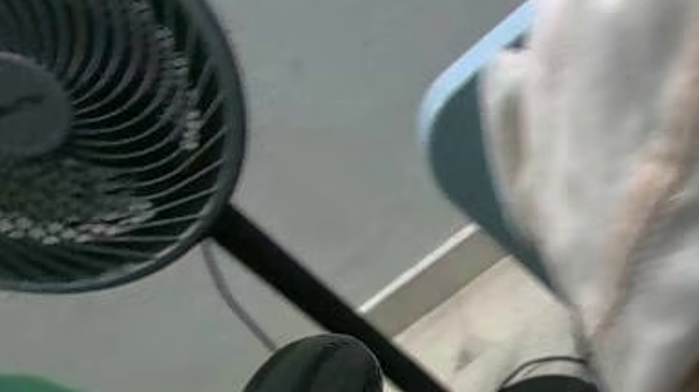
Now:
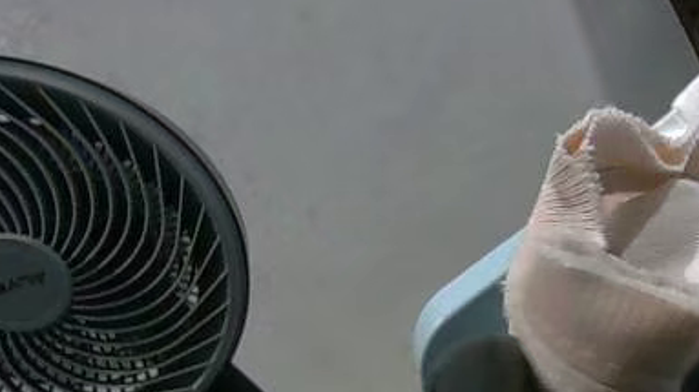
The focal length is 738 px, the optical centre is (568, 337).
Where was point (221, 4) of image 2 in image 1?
out of view
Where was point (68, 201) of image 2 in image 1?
[51, 22]
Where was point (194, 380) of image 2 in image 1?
[200, 210]
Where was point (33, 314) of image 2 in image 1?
[33, 143]
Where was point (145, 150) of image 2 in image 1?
out of view
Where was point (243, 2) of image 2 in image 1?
out of view
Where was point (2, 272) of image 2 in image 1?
out of view
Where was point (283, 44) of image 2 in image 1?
out of view
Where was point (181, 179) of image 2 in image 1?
out of view
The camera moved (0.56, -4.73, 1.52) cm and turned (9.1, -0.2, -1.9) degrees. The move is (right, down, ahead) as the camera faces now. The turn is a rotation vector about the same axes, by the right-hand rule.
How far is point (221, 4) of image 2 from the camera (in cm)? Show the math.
Same point in image 1: out of view, so can't triangulate
Estimated depth ≈ 88.7 cm
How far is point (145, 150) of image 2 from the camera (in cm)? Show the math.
Same point in image 1: out of view, so can't triangulate
Estimated depth ≈ 48.1 cm
